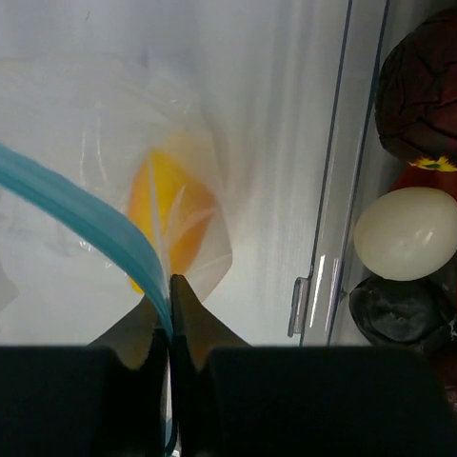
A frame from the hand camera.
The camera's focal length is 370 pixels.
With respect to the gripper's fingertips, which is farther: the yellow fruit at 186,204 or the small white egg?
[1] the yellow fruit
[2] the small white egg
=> 1
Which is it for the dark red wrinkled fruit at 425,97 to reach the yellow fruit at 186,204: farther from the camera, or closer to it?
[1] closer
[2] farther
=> 2
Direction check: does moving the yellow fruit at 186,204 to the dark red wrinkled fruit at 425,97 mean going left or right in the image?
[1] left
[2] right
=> 2
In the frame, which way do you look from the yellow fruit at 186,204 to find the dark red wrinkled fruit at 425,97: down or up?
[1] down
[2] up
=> 2
